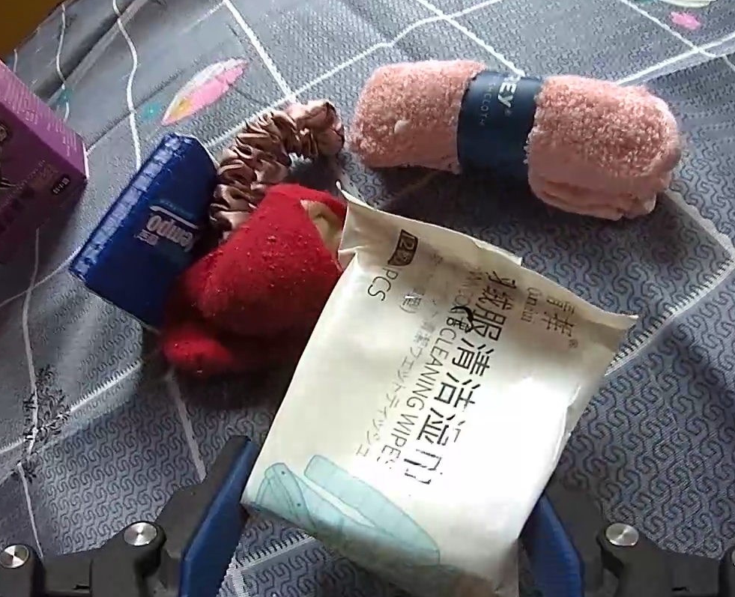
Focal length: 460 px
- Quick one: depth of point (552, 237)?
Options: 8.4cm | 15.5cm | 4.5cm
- 15.5cm
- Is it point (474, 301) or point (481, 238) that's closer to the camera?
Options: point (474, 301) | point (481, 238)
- point (474, 301)
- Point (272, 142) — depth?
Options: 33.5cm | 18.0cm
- 18.0cm
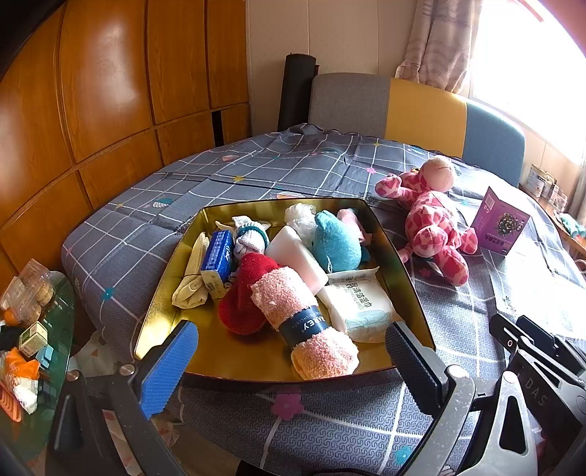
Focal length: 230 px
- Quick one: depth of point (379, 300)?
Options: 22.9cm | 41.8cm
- 22.9cm
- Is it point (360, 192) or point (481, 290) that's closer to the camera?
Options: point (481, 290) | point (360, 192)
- point (481, 290)
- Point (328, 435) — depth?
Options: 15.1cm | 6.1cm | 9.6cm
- 15.1cm
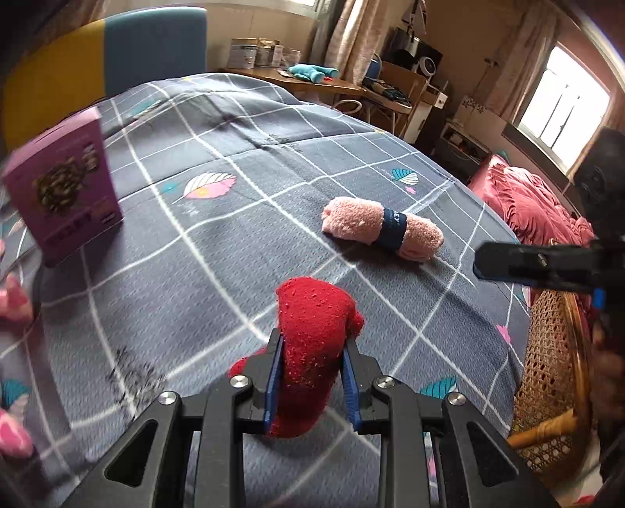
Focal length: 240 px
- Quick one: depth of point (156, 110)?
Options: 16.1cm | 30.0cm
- 30.0cm
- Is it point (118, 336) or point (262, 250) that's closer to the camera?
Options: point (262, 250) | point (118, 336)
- point (118, 336)
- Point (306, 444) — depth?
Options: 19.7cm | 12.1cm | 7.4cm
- 12.1cm
